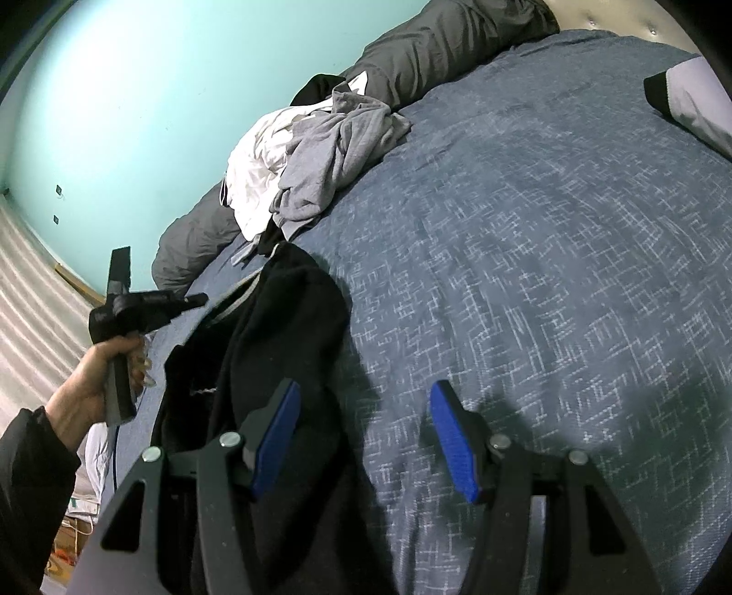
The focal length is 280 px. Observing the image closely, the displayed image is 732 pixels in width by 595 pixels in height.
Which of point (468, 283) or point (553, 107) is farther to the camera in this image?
point (553, 107)

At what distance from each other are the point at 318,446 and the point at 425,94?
77.2cm

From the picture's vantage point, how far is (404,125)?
47.2cm

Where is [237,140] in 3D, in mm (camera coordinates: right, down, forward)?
(-515, -698, 885)

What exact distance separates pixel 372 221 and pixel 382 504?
302 millimetres

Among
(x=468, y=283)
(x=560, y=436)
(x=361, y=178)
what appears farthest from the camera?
(x=361, y=178)

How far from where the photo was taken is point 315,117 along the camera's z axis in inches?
21.67

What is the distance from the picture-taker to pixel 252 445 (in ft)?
0.235

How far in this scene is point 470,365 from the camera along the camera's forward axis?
0.158 meters

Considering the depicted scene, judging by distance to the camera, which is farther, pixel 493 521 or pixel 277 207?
pixel 277 207

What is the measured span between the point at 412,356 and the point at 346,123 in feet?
1.570

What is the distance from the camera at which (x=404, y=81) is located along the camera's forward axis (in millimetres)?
525

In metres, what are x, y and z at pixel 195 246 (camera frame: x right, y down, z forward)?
(-0.628, -0.254, 0.883)

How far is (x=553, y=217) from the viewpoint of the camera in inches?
6.51

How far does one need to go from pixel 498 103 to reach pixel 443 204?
0.259 m

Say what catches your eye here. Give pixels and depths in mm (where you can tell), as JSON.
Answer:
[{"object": "bedspread", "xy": [549, 229], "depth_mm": 164}, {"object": "teal wall", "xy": [137, 115]}, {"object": "black garment", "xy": [284, 330], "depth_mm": 236}]

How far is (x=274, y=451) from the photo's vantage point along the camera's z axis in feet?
0.259

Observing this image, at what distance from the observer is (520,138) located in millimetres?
236
